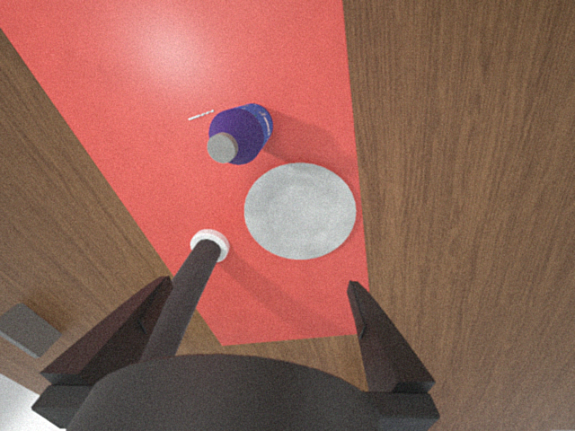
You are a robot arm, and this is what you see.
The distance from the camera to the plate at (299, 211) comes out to 19 inches.
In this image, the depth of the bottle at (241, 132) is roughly 10 inches.
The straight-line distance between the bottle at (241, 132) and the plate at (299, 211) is 10 inches.
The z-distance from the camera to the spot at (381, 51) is 37 inches.
